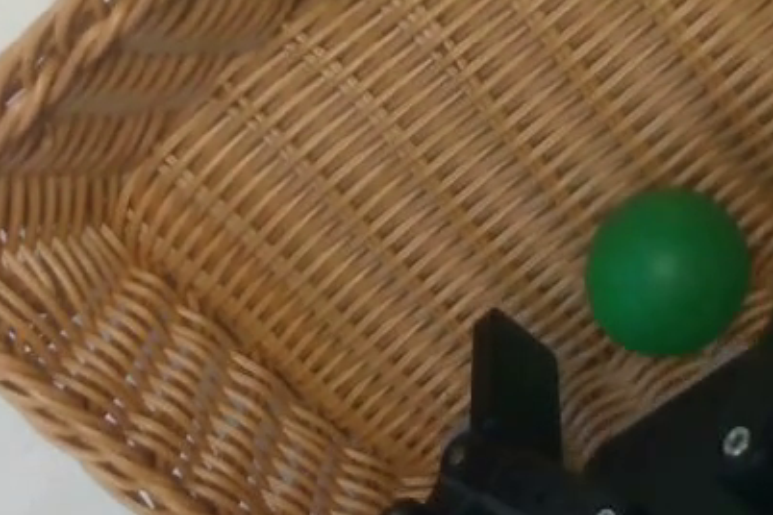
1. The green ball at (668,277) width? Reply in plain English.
To grasp the green ball at (668,277), the gripper must open about 4.3 centimeters.
